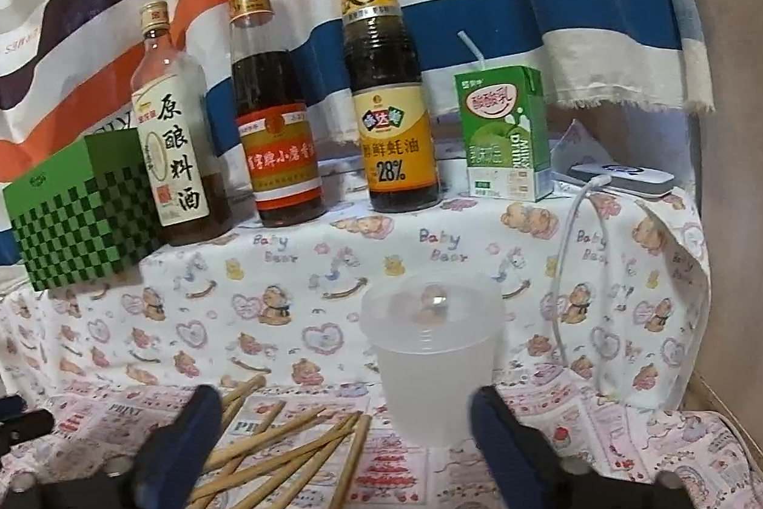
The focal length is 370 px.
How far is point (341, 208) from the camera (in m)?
0.332
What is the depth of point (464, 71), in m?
0.278
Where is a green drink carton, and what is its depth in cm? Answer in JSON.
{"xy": [502, 102], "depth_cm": 24.1}
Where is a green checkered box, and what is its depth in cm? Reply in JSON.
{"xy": [81, 212], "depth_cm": 27.4}
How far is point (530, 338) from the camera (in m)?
0.293
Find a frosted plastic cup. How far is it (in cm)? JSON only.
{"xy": [432, 330], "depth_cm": 20.2}
